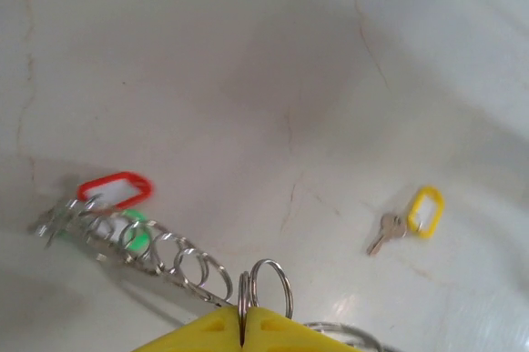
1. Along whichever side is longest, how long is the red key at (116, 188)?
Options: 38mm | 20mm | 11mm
38mm
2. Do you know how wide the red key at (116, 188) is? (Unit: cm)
1.9cm
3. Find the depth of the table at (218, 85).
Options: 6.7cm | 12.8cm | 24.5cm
24.5cm
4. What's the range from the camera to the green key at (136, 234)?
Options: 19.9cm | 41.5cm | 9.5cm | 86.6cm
19.9cm
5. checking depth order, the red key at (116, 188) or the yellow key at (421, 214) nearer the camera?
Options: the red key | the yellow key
the red key
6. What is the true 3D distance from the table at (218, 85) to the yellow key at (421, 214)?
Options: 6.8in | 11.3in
6.8in
